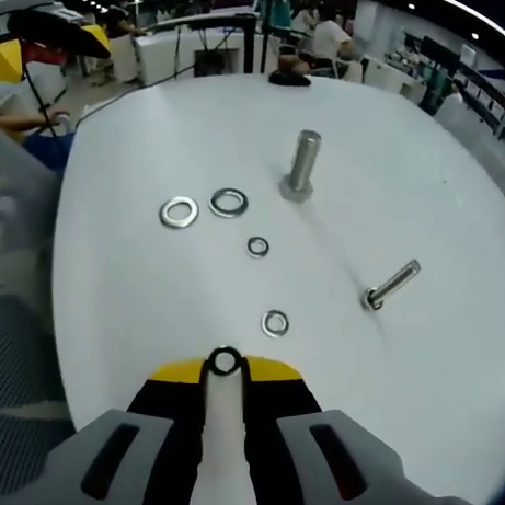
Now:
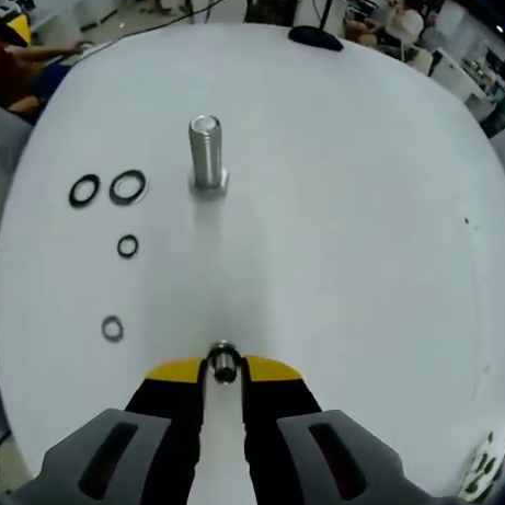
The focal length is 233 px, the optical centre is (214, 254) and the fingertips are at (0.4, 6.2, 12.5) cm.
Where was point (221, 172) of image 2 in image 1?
[311, 176]
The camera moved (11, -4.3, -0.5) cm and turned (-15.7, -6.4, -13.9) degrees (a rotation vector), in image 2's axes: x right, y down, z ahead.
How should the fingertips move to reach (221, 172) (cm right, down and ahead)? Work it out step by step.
In image 1: (311, 176)
Lens distortion: too large to triangulate
Depth by eye ≈ 15.5 cm
Right of the camera ≈ 0.5 cm
Down from the camera ≈ -5.7 cm
From the fingertips = (right, down, depth) - fingertips = (0.5, -5.7, 15.5) - (0.4, 6.2, 12.5) = (0.1, -11.9, 3.0) cm
Would closing now pinch that exact spot? no
